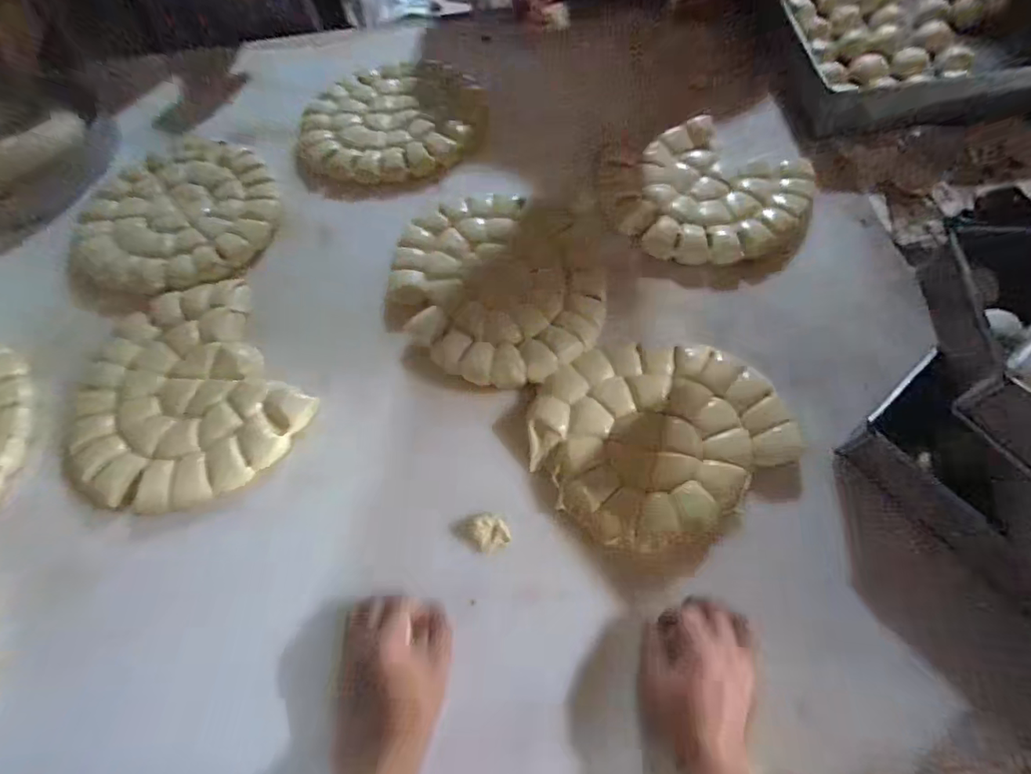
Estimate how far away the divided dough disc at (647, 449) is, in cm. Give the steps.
Opposite edges: (527, 449), (802, 449)
Actual size ≈ 28.2 cm
Size in pixels = 802 - 527 = 275 px
Focal length ≈ 510 px
Distance from the camera = focal length × actual size / size in pixels = 510 × 28.2 / 275 = 52.3 cm
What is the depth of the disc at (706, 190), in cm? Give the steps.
Opposite edges: (609, 192), (816, 192)
Actual size ≈ 26.8 cm
Size in pixels = 816 - 609 = 207 px
Distance from the camera = focal length × actual size / size in pixels = 510 × 26.8 / 207 = 66.0 cm
